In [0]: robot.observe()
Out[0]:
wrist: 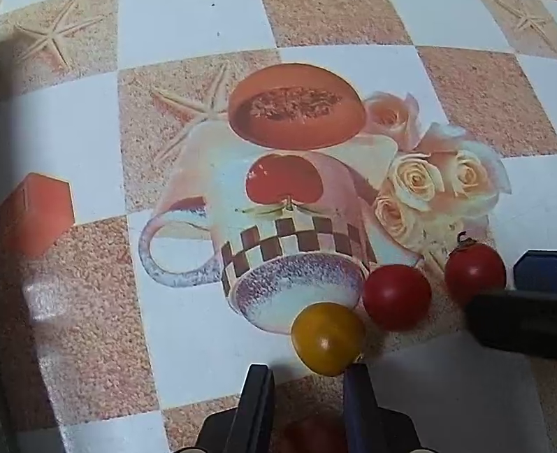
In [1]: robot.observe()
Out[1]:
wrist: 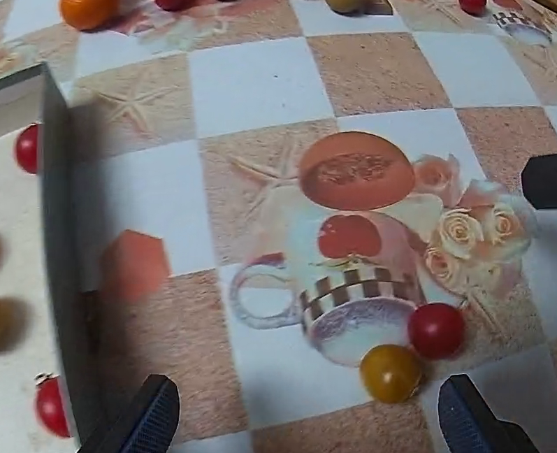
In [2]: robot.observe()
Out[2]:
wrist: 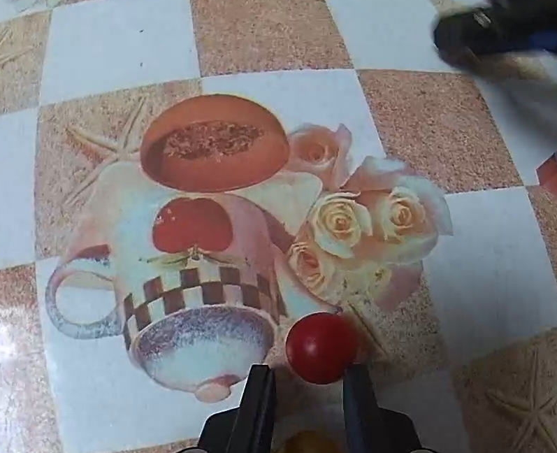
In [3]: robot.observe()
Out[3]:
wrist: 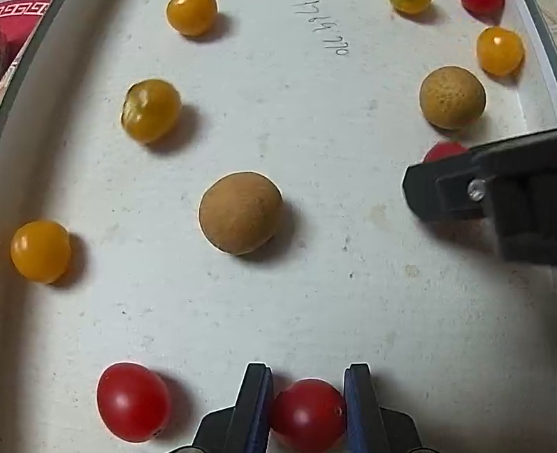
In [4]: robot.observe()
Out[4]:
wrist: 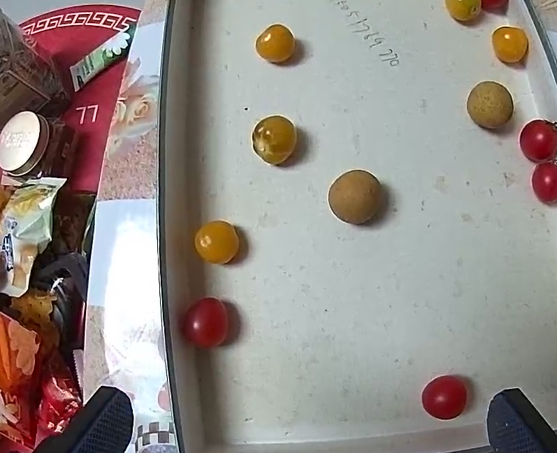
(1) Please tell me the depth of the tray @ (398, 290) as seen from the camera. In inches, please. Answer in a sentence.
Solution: I'd estimate 8.1 in.
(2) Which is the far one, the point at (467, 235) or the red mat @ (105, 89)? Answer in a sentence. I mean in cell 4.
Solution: I'd go with the red mat @ (105, 89).
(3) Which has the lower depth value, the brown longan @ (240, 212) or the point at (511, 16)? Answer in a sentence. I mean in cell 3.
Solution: Pretty sure it's the brown longan @ (240, 212).
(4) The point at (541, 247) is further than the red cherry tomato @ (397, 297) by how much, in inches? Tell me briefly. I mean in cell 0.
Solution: 1.3 in farther.
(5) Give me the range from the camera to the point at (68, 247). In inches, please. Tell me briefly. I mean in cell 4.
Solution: About 16.2 in.
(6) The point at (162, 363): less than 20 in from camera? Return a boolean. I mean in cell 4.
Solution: true
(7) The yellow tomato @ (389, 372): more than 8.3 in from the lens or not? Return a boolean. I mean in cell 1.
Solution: false
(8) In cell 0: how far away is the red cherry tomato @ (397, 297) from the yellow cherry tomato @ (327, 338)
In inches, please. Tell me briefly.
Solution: Looks like 1.0 in.
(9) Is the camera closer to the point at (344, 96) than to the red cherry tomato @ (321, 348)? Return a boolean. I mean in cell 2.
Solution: false
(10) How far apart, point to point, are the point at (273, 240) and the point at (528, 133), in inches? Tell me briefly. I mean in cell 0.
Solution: Roughly 5.3 in in a straight line.
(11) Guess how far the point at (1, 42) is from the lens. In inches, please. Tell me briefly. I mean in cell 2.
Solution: Approximately 6.2 in.
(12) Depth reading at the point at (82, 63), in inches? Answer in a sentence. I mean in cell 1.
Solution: It's roughly 8.7 in from the lens.
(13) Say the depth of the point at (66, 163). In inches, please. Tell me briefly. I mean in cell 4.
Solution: Depth: 18.2 in.
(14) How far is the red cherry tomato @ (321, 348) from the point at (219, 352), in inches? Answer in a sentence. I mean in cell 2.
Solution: It comes to 1.2 in.
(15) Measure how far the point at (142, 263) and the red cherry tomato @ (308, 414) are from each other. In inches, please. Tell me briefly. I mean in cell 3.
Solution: Roughly 2.9 in in a straight line.
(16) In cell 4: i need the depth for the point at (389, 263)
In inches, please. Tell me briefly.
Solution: Somewhere near 8.2 in.
